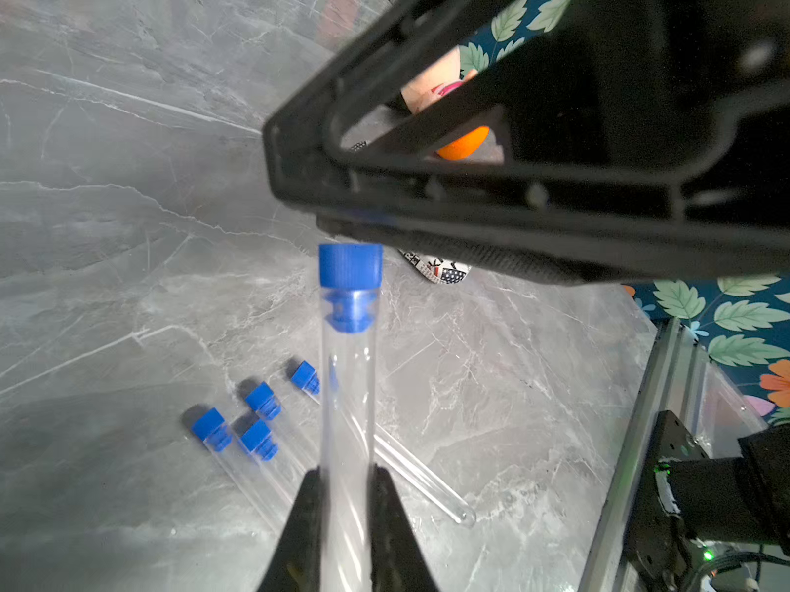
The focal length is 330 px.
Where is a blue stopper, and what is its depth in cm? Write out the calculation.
Location: (209, 428)
Opposite edges: (201, 417), (226, 446)
Apparent size = sqrt((226 - 201)**2 + (446 - 417)**2) = 38 px
Real size ~ 2.0 cm
Depth = focal length * real size / apparent size = 330 * 2.0 / 38 = 17.4 cm
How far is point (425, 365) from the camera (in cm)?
28.0
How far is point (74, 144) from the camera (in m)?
0.233
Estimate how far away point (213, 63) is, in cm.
32.6
